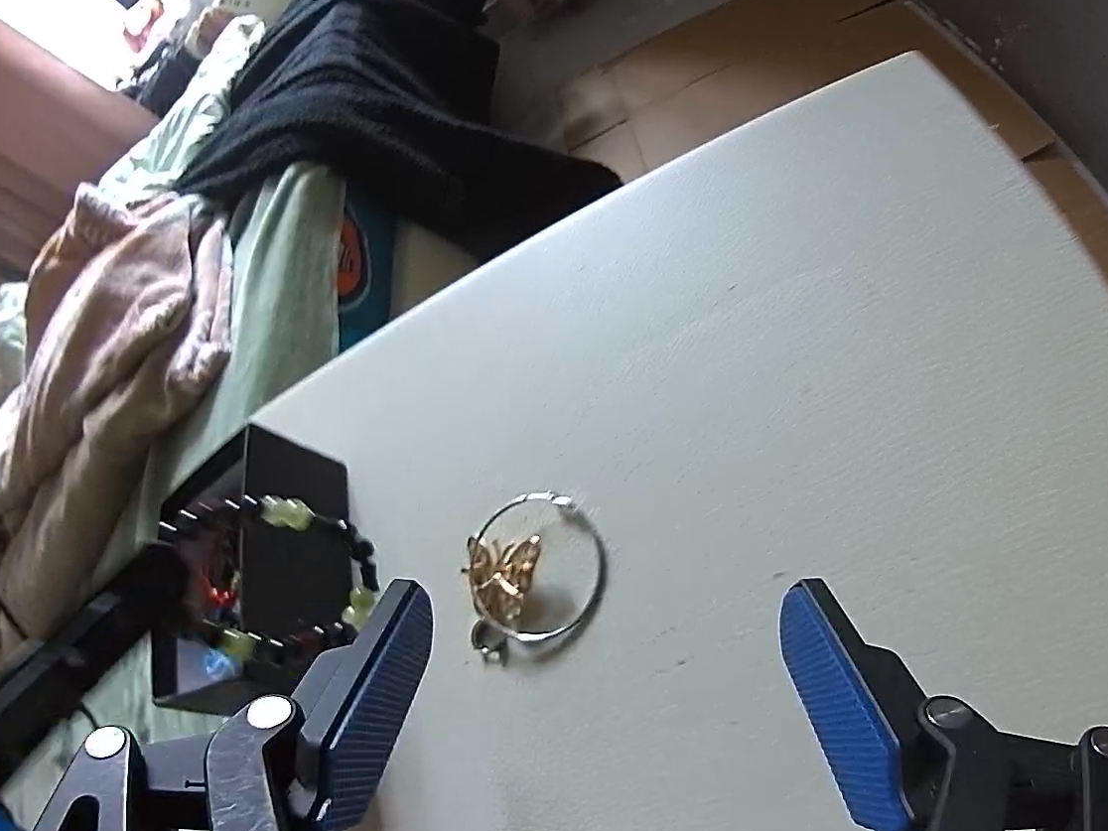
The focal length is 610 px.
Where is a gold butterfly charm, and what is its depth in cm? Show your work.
Position in the image: (499, 571)
Edge pixels: (492, 620), (504, 547)
Apparent size = √((504 - 492)² + (620 - 547)²) = 74 px
True size ≈ 2.6 cm
Distance from the camera = focal length × true size / apparent size = 610 × 2.6 / 74 = 21.4 cm
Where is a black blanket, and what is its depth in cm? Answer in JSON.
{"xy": [372, 73], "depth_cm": 67.5}
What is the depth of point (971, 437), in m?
0.144
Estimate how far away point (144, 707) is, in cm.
33.0
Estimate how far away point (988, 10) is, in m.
0.533
